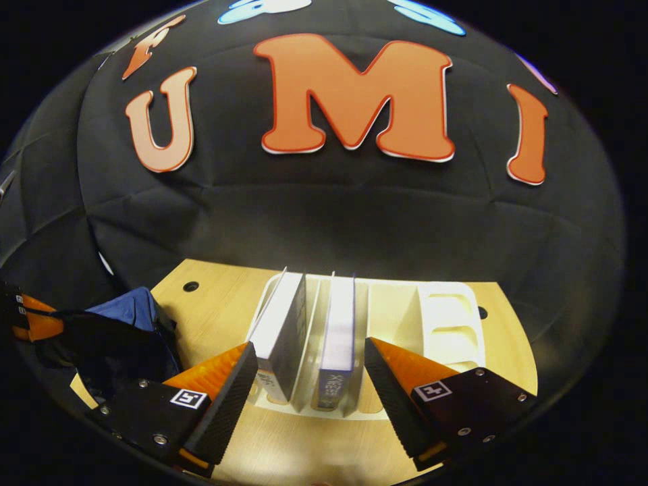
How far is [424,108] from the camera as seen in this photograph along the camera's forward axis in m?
0.305

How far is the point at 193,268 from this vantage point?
644 millimetres

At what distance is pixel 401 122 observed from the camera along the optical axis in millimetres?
331

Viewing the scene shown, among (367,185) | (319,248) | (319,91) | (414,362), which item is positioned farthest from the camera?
(319,248)

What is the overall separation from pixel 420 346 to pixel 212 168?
1.851 feet

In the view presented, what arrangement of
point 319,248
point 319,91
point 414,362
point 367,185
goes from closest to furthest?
1. point 414,362
2. point 319,91
3. point 367,185
4. point 319,248

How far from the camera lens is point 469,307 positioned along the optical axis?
0.924 ft

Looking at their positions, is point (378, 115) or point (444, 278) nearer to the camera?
point (378, 115)

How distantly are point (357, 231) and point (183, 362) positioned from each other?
525 millimetres

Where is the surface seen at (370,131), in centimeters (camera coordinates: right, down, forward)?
(9.3, -23.4, 35.2)

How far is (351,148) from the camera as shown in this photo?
378mm

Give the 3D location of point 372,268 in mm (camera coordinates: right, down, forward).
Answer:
(133, 79, 575)

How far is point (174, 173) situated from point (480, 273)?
0.923 metres

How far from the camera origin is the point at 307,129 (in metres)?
0.359

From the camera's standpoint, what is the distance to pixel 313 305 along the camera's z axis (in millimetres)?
383

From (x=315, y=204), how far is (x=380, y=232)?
166 mm

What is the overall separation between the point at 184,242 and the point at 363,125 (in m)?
0.636

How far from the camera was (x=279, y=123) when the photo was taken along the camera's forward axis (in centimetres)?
35.6

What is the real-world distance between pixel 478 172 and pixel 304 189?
40.0 centimetres

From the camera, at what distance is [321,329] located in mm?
422

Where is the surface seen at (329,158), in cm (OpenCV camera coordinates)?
(1.4, -18.7, 39.7)

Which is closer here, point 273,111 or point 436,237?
point 273,111

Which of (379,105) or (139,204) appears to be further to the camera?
(139,204)
